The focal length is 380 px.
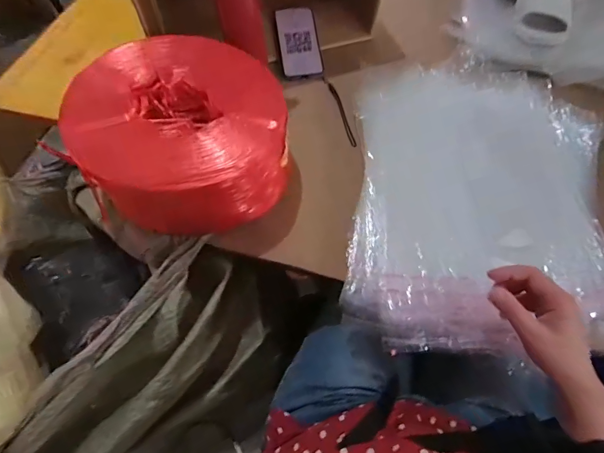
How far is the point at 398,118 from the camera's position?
0.644m

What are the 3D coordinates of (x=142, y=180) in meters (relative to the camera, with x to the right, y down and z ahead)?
(-0.186, -0.055, 0.465)

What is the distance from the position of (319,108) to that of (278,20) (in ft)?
0.735

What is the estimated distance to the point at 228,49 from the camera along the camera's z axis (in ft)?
1.849

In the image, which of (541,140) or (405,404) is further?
(541,140)

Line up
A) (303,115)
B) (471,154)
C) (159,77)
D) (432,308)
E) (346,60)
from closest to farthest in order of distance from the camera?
(432,308) → (159,77) → (471,154) → (303,115) → (346,60)

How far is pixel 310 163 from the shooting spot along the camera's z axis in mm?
633

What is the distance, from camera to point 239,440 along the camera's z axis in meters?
0.681

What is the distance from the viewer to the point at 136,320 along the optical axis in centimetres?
49.5

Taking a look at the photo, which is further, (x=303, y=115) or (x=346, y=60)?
(x=346, y=60)

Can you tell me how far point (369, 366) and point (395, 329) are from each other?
0.413 ft

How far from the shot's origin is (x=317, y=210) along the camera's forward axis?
593 mm

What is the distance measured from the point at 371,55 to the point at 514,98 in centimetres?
29.4

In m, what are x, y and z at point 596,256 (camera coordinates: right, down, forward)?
(0.407, 0.041, 0.484)

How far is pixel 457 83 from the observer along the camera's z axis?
65.7 centimetres

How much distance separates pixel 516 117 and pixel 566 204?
0.586 ft

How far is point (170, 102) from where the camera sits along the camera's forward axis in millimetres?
543

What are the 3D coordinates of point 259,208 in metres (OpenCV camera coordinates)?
(-0.064, -0.027, 0.595)

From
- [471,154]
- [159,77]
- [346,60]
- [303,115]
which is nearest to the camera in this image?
[159,77]

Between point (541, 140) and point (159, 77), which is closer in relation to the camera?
point (159, 77)

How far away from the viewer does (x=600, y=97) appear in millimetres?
675

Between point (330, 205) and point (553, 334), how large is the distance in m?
0.348

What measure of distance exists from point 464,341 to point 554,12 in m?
0.778
